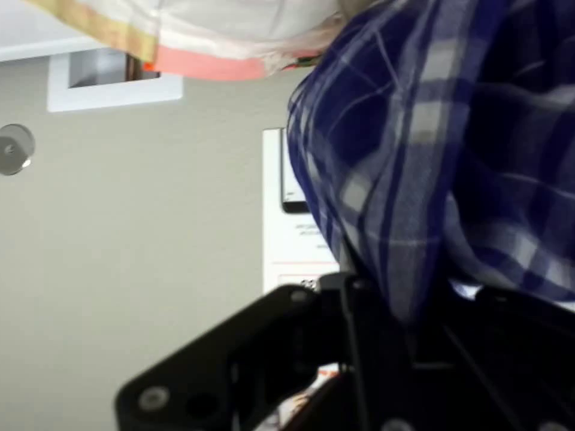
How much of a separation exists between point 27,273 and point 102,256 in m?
0.155

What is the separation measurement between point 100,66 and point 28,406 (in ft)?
2.095

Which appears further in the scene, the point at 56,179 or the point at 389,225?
the point at 56,179

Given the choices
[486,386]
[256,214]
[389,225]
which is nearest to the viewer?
[486,386]

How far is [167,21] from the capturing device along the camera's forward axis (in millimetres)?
410

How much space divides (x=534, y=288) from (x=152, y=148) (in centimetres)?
75.4

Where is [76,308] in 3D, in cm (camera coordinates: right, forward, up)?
(-37.7, 78.5, -16.7)

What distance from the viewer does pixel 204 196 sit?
0.760 meters

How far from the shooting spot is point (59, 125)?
845 mm

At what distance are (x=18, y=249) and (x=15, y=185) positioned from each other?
0.415 ft

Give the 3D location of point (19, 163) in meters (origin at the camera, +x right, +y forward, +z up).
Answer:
(-0.519, 0.850, 0.100)

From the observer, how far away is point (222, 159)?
0.762 m

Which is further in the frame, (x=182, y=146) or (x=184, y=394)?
(x=182, y=146)

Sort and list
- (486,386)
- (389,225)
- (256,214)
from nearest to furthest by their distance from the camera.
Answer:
(486,386) → (389,225) → (256,214)

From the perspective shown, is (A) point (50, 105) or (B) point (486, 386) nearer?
(B) point (486, 386)

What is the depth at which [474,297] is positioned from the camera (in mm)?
123

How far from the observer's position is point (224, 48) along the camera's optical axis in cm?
43.6

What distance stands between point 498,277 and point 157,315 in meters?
0.703

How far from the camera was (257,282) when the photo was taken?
28.27 inches

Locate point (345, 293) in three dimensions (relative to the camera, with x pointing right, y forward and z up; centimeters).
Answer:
(1.6, 12.4, -2.2)

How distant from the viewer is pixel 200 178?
0.767m

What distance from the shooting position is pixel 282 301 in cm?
11.7

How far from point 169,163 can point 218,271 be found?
0.712 ft
